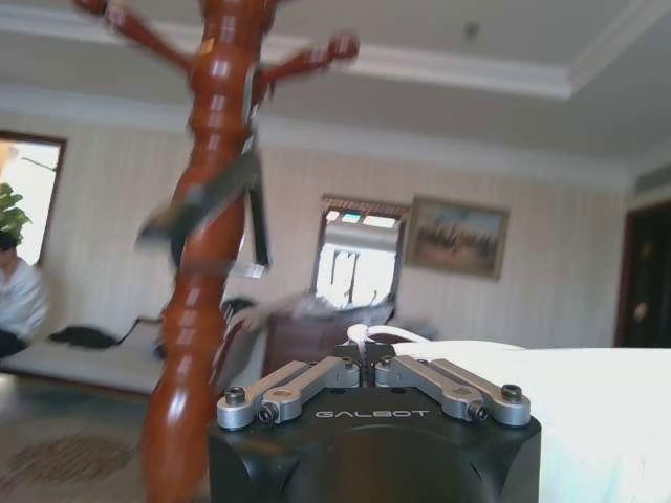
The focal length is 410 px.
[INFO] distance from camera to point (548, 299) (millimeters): 3410
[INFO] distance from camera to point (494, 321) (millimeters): 3408
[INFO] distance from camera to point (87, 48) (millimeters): 2796
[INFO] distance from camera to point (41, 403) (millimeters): 2889
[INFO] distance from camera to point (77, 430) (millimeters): 2577
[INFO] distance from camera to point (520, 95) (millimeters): 2612
